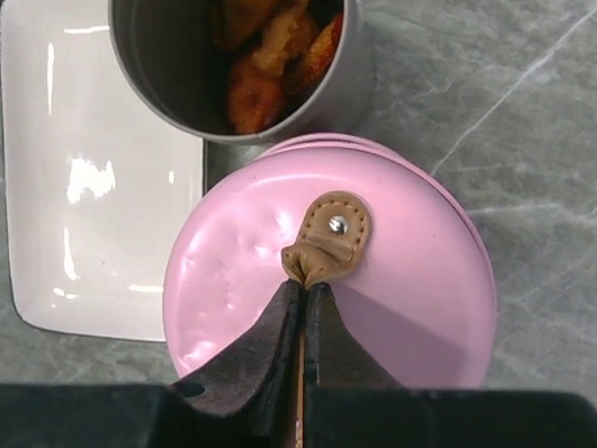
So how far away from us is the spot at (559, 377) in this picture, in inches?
13.7 in.

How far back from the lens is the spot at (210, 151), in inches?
15.0 in.

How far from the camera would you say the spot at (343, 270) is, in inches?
5.6 in.

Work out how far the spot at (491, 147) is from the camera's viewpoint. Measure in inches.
13.5 in.

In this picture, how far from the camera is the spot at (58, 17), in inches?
14.6 in.

